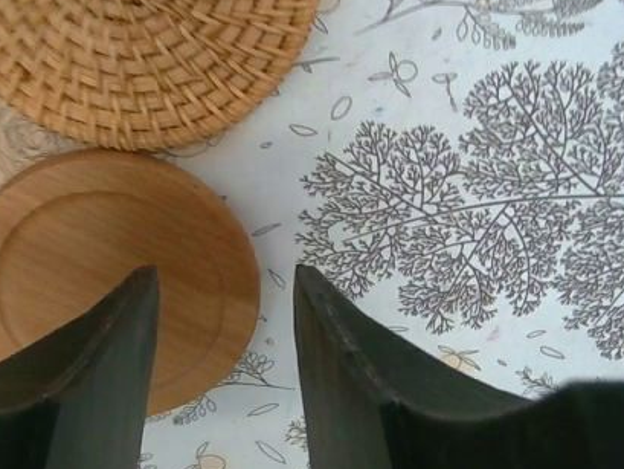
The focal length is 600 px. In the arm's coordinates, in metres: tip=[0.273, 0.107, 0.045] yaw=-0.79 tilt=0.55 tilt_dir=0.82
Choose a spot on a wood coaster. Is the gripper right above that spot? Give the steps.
Wood coaster: pixel (86, 217)
Going straight down, the gripper lands at: (228, 239)
Gap right in the picture: about -0.041 m
Gap up in the picture: about 0.007 m
Picture right, in the arm's axes = (cos(yaw), sin(yaw)) = (cos(-0.79), sin(-0.79)) = (0.704, -0.710)
Picture up, in the arm's axes = (-sin(yaw), cos(yaw)) = (0.710, 0.704)
Move = gap right * picture right + gap up * picture up = -0.041 * (0.704, -0.710) + 0.007 * (0.710, 0.704) = (-0.024, 0.034) m
Target = tip + move = (0.273, 0.107) + (-0.024, 0.034) = (0.249, 0.141) m
Distance to move = sqrt((-0.024)^2 + 0.034^2) = 0.042 m
Lined up (within 0.02 m)? 0.042 >= 0.02, so no
